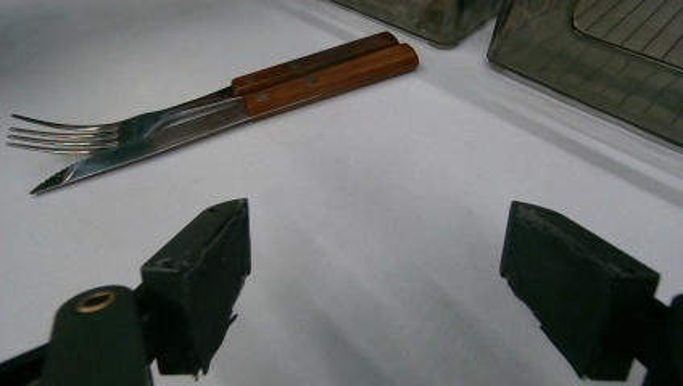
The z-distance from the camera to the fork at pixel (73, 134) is 19 cm.
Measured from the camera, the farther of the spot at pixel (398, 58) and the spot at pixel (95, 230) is the spot at pixel (398, 58).
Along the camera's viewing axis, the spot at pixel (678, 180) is 14 cm out.
